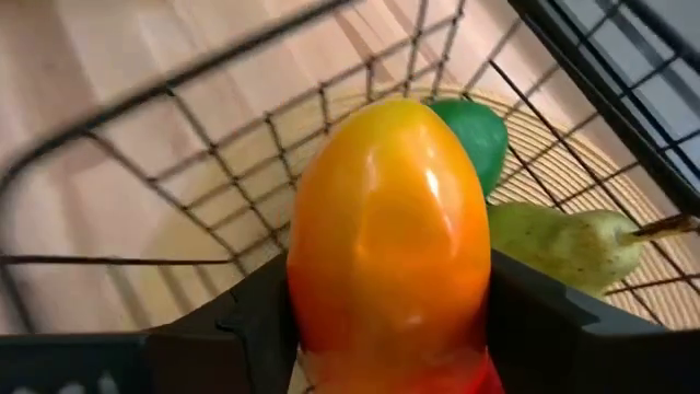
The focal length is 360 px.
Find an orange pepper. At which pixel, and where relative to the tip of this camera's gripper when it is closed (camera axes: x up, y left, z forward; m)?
[388, 231], offset (0.012, 0.004, -0.039)

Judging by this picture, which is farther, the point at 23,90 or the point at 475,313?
the point at 23,90

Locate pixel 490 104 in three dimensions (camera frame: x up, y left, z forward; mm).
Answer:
(70, -101, 267)

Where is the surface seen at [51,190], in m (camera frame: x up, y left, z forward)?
(0.004, 0.190, 0.217)

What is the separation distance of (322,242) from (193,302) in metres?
0.169

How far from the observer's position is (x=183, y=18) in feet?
0.868

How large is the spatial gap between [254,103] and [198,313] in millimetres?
209

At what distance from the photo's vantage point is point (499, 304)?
0.271 ft

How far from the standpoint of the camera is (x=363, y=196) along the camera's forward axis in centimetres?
7.0

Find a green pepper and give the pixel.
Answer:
(476, 131)

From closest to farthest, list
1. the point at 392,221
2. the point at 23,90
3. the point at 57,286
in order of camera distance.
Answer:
1. the point at 392,221
2. the point at 57,286
3. the point at 23,90

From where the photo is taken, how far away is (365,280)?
71 mm

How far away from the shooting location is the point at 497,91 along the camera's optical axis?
0.271 metres

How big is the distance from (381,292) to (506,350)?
3.5 cm

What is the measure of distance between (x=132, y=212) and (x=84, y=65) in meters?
0.118

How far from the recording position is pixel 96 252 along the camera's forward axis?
8.23 inches

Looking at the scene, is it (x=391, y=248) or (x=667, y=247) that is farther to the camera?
(x=667, y=247)

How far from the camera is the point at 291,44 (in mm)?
267

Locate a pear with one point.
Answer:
(563,246)

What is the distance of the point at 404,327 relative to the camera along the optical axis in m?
0.073
